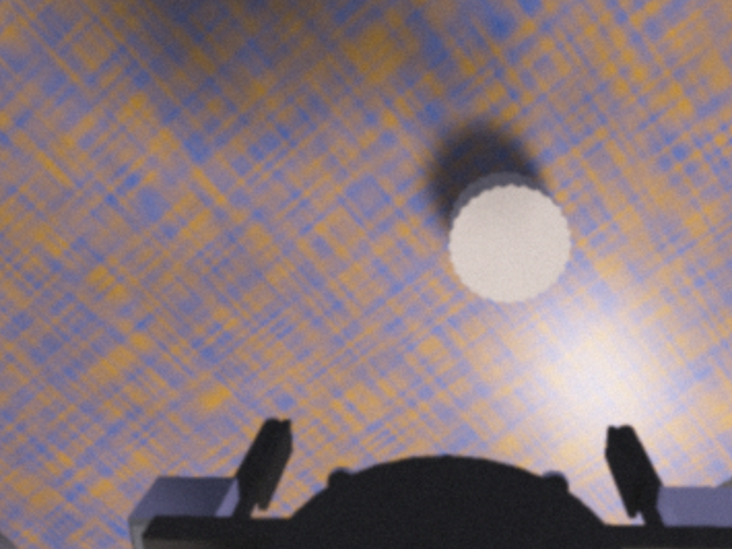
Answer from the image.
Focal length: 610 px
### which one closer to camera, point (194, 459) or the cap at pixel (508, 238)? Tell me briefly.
That's the cap at pixel (508, 238).

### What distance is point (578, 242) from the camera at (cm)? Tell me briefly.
22.9 cm from the camera.

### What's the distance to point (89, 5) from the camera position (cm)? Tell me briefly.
The camera is 22.7 cm from point (89, 5).

